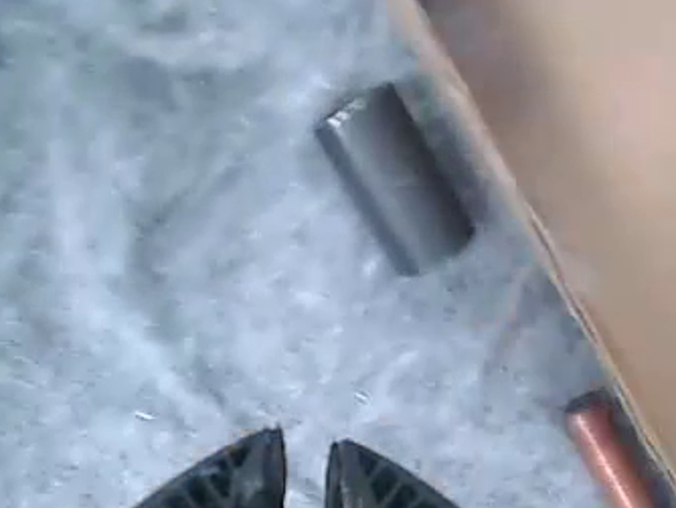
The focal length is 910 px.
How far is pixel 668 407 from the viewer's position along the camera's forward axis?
197mm

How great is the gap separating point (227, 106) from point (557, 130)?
0.222ft

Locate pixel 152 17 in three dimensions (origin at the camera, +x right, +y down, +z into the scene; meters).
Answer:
(-0.036, -0.047, 0.186)

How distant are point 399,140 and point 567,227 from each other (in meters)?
0.041

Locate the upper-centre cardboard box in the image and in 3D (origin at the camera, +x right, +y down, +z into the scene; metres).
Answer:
(658, 134), at (0.066, -0.025, 0.188)

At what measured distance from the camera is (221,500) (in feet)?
0.363

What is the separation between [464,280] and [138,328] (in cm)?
7.0

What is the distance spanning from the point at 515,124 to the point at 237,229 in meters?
0.061

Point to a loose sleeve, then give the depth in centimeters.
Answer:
[399, 177], 18.0 centimeters

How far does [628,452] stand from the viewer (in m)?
0.197

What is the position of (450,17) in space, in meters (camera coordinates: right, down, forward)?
(0.022, -0.047, 0.184)

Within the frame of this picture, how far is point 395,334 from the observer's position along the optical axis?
19.5cm

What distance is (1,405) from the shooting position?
19.9 centimetres

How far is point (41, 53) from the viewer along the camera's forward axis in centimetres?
18.8

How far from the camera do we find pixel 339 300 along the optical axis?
7.64 inches

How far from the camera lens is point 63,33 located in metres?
0.187
